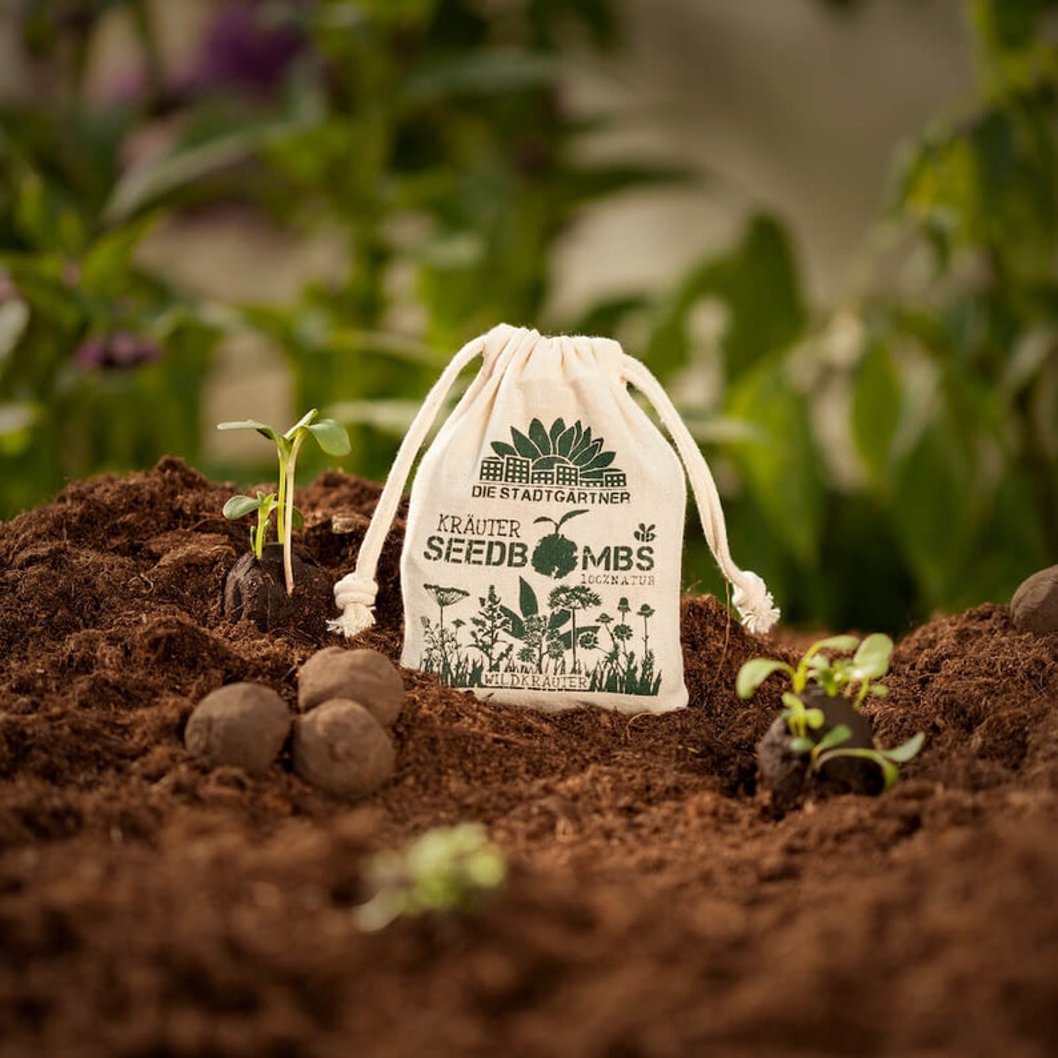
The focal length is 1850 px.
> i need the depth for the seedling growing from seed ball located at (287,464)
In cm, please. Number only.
51.2
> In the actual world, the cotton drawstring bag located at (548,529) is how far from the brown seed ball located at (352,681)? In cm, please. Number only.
8.1
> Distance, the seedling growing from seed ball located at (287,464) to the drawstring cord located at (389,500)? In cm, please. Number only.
3.0
